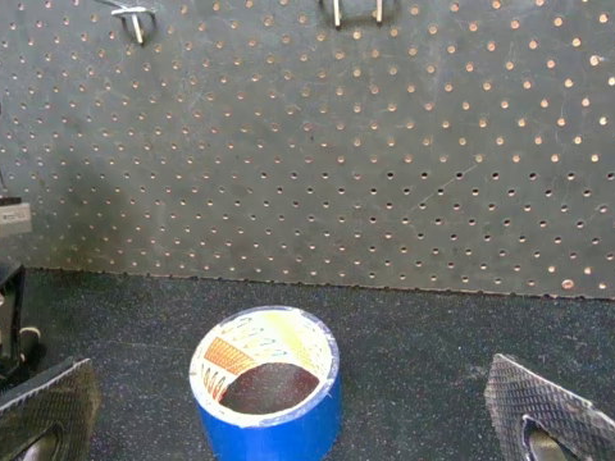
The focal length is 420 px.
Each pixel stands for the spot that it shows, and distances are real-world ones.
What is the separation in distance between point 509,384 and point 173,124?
1.075 feet

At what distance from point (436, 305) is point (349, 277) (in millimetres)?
78

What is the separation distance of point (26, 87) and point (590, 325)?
506 mm

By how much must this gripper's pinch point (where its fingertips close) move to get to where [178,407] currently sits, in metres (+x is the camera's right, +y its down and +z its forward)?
(-0.085, 0.090, 0.182)

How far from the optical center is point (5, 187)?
16.08 inches

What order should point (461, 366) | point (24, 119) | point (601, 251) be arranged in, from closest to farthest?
1. point (461, 366)
2. point (601, 251)
3. point (24, 119)

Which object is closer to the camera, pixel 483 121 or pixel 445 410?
pixel 445 410

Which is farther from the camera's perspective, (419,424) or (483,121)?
(483,121)

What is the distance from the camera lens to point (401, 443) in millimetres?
249

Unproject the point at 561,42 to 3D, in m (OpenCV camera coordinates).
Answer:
(0.166, -0.123, 0.279)

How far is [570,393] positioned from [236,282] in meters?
0.345

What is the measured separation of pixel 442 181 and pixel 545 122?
0.079 metres

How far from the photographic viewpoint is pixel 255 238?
1.255ft

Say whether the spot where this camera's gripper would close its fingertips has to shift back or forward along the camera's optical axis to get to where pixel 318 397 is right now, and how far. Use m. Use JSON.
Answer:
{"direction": "forward", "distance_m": 0.122}

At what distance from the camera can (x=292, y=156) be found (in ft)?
1.130

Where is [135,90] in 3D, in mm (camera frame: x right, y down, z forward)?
(-144, -117, 345)

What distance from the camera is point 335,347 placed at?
0.794 ft

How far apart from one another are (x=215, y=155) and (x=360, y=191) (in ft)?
0.413

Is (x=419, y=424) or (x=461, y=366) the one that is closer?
(x=419, y=424)

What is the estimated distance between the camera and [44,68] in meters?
0.351

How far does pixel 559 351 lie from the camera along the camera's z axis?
0.304 meters

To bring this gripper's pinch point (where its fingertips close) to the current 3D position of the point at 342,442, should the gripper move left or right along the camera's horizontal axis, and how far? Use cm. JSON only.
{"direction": "right", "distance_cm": 2.4}

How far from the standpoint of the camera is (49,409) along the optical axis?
76 millimetres

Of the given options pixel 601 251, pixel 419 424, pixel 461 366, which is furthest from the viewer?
pixel 601 251

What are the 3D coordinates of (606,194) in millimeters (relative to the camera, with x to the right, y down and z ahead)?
(218, -27, 312)

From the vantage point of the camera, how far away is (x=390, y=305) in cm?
35.9

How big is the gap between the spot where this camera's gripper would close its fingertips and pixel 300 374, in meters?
0.212
